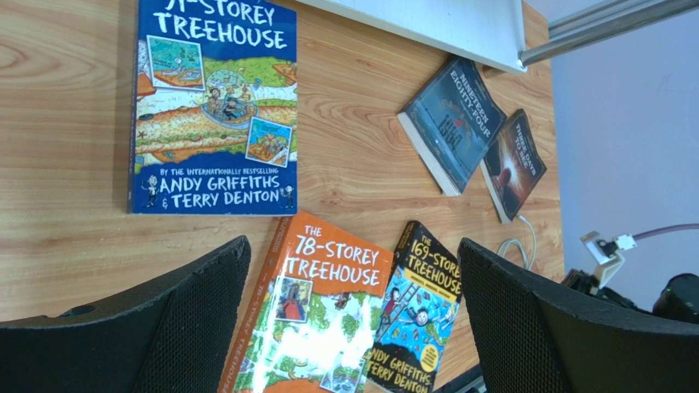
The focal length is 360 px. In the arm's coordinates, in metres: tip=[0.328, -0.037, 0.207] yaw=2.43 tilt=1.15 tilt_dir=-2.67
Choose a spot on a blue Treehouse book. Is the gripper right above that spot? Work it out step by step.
Blue Treehouse book: pixel (215, 107)
Spot straight below the gripper: (203, 243)
Error right in the image ≈ -0.007 m, after correcting for the viewing angle (in raw pixels, the point is right of the landing spot)
Error up in the image ≈ 0.110 m
Image right, in the arm's axes = (cos(yaw), sin(yaw)) = (cos(2.43), sin(2.43)) = (-0.757, 0.653)
Image up, in the arm's axes = (-sin(yaw), cos(yaw)) = (-0.653, -0.757)
Move = error right × image right + error up × image up = -0.007 × (-0.757, 0.653) + 0.110 × (-0.653, -0.757) = (-0.067, -0.088) m
Target = tip + move = (0.328, -0.037) + (-0.067, -0.088) = (0.261, -0.125) m
Length of the move = √((-0.067)² + (-0.088)²) = 0.111 m
Lined up (within 0.02 m)? 0.111 ≥ 0.02, so no
